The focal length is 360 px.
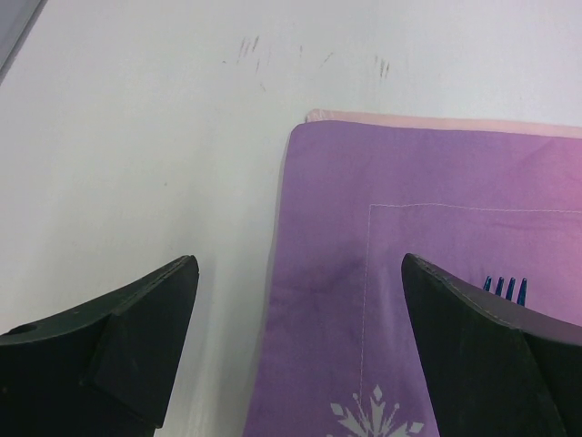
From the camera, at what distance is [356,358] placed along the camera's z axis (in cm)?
15.8

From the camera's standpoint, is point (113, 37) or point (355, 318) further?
point (113, 37)

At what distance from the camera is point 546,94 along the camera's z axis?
215mm

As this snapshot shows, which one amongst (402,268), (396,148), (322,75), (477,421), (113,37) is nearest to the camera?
(477,421)

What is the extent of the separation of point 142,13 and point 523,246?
0.296 metres

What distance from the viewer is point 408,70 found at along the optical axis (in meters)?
0.228

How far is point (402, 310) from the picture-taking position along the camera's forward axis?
167mm

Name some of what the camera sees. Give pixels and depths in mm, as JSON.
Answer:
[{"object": "fork tines", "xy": [511, 289], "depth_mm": 168}]

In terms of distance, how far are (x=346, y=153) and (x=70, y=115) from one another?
7.07 inches

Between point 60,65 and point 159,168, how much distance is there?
12.1cm

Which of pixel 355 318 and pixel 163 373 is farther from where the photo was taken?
pixel 355 318

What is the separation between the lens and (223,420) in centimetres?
15.5

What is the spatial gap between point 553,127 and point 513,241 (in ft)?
0.268

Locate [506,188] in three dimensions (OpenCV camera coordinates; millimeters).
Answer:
(114, -17, 190)

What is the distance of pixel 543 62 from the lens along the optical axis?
0.225 metres

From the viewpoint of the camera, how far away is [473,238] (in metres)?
0.180

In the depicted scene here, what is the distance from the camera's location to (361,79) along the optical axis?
0.744ft

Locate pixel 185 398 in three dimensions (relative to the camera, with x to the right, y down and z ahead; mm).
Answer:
(-50, 81, 160)
